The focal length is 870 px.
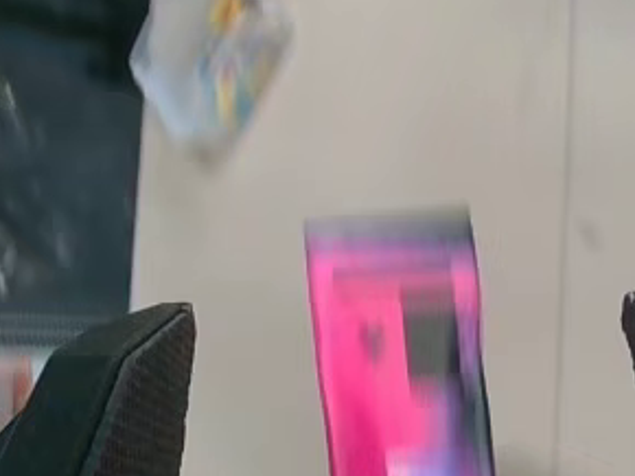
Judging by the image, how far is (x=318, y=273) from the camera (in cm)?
12.7

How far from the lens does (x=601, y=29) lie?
0.362 meters

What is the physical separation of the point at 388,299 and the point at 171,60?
1.669 ft

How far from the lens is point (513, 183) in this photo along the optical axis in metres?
0.389

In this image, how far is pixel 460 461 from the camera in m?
0.116

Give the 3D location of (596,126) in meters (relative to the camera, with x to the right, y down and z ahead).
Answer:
(0.116, -0.046, 0.360)

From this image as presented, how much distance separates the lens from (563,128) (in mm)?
372

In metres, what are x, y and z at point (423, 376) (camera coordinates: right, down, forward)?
(0.015, 0.019, 0.120)

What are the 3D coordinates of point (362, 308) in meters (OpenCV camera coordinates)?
(0.006, 0.010, 0.124)

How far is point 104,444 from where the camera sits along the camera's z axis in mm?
70

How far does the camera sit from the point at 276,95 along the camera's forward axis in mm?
528

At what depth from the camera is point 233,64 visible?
1.813ft

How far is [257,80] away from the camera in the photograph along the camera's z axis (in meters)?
0.545
